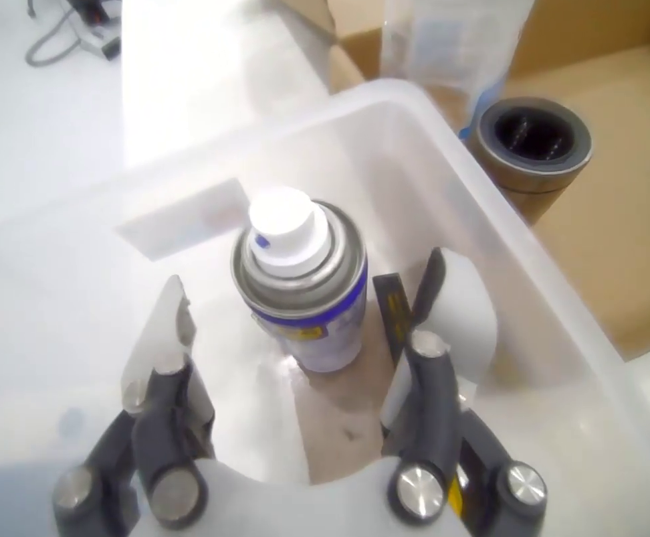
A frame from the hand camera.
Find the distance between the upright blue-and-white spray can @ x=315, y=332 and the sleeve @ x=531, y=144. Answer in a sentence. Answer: The upright blue-and-white spray can @ x=315, y=332 and the sleeve @ x=531, y=144 sit about 14.1 cm from each other.
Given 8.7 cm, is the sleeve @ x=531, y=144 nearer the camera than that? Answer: Nope.
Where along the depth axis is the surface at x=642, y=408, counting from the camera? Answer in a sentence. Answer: The surface at x=642, y=408 has a depth from the camera of 7.3 cm.
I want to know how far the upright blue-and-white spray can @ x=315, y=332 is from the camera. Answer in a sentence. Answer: Relative to the camera, the upright blue-and-white spray can @ x=315, y=332 sits at a depth of 10.3 cm.
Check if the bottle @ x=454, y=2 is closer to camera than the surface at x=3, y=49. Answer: Yep.
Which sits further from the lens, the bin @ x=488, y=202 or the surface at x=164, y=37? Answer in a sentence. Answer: Of the surface at x=164, y=37 and the bin @ x=488, y=202, the one farther from the camera is the surface at x=164, y=37.
